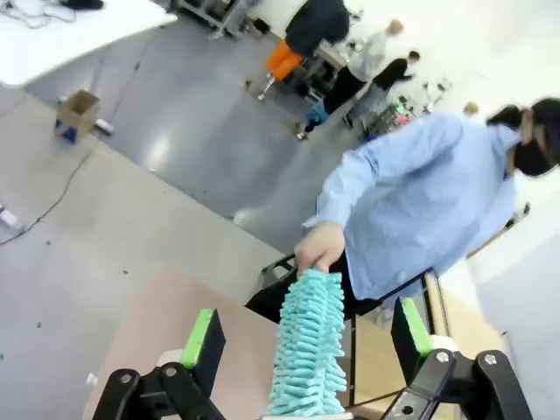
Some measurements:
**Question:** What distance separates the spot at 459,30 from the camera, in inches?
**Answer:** roughly 172 in

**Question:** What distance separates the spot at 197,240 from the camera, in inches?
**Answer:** roughly 72 in

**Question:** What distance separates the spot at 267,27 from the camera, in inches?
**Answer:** roughly 207 in

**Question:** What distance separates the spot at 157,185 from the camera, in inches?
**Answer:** roughly 74 in

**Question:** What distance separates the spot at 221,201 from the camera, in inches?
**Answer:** roughly 85 in

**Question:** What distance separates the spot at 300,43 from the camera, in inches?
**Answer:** roughly 120 in

